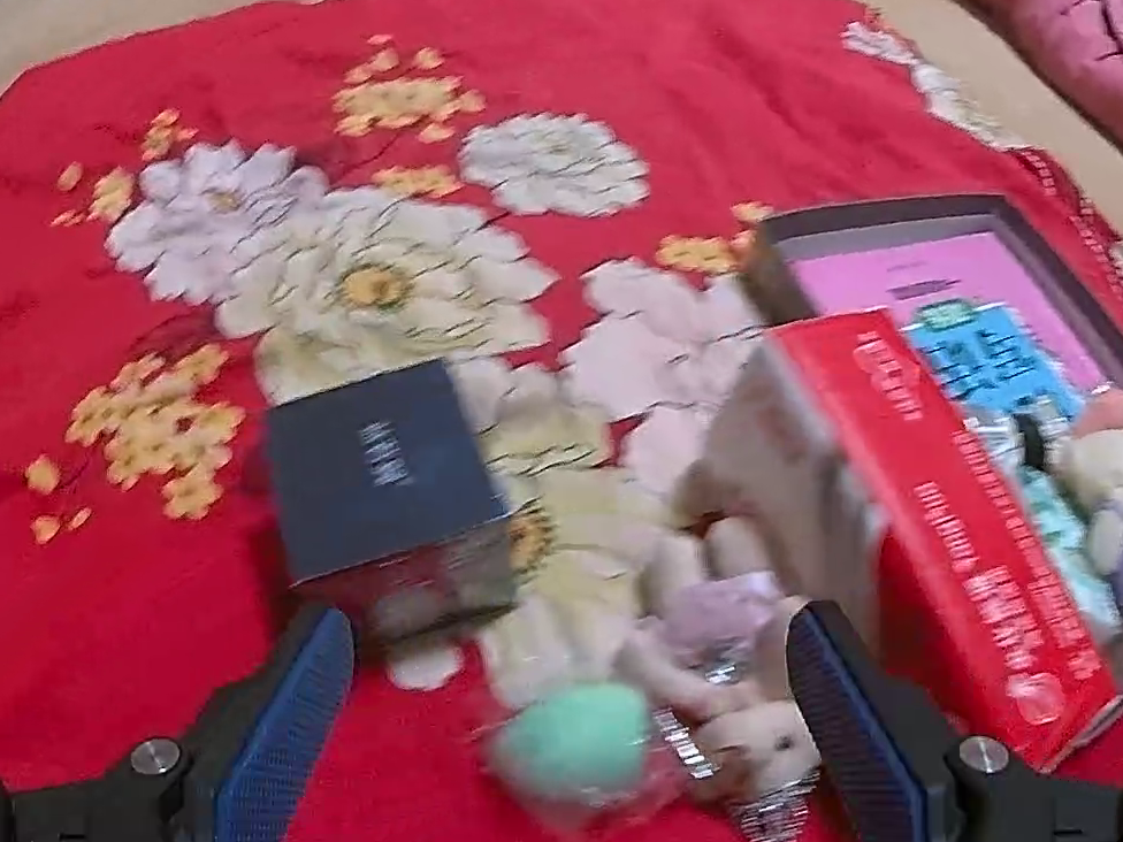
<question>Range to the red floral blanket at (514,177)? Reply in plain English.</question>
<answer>That's 40.4 centimeters.</answer>
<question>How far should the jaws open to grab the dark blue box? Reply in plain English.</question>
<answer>Close to 7.1 centimeters.</answer>
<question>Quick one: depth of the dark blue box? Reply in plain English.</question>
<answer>22.1 centimeters, roughly.</answer>
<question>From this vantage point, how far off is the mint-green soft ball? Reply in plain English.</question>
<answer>Roughly 20.8 centimeters from the viewpoint.</answer>
